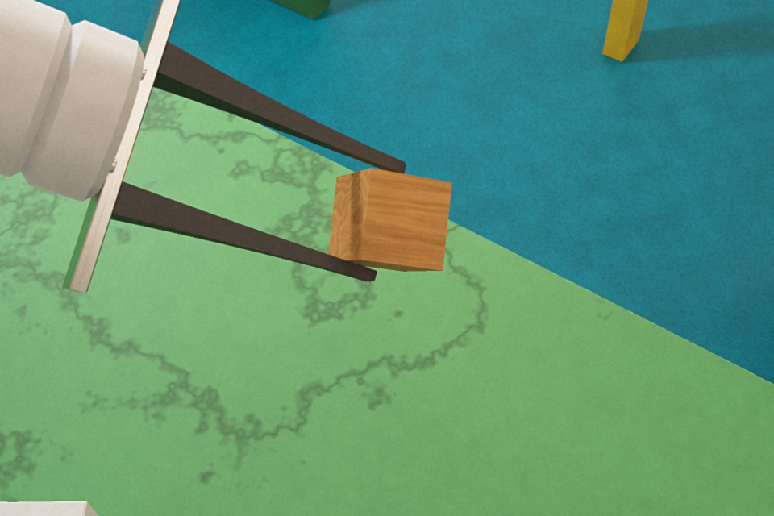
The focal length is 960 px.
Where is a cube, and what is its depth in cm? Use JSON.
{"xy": [390, 220], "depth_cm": 36.6}
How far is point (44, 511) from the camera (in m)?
0.429
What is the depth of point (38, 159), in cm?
31.2
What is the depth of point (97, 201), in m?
0.327
